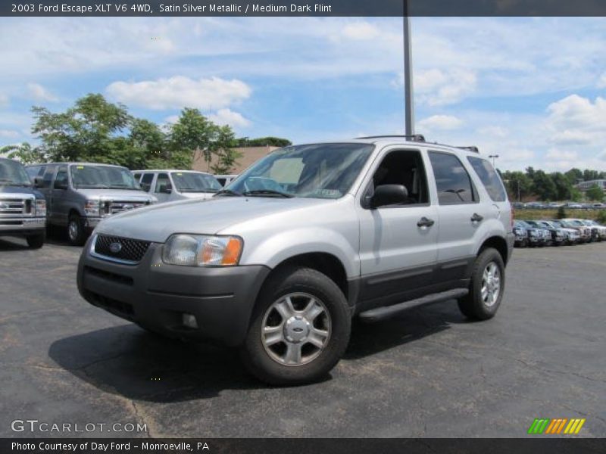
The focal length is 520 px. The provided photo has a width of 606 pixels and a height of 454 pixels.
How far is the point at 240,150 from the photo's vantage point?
41.9 m

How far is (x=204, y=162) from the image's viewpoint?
37.5 meters

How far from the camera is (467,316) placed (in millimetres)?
5809

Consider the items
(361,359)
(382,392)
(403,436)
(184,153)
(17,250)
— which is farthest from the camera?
(184,153)

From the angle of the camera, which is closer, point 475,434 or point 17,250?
point 475,434

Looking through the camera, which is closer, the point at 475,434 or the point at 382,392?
the point at 475,434

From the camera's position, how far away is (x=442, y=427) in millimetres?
3109

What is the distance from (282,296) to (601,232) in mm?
45404

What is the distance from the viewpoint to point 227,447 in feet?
9.21

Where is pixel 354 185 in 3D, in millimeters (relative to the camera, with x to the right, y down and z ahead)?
(421, -335, 4219)

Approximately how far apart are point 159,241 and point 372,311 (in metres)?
1.79

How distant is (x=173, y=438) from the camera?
2.90m

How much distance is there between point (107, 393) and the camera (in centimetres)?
347

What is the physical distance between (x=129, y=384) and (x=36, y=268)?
581 cm

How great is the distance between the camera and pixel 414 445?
2893 mm

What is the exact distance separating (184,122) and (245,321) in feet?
103

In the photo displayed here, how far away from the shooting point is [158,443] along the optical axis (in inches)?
112

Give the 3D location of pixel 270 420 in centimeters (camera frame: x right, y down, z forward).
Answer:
(-20, 116, 313)

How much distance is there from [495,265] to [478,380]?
2.26 meters

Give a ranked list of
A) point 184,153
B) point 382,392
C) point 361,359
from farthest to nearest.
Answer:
point 184,153 → point 361,359 → point 382,392

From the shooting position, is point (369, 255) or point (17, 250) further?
point (17, 250)

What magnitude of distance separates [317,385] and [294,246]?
102 cm

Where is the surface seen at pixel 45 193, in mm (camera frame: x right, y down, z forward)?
(-6541, -855, 13188)
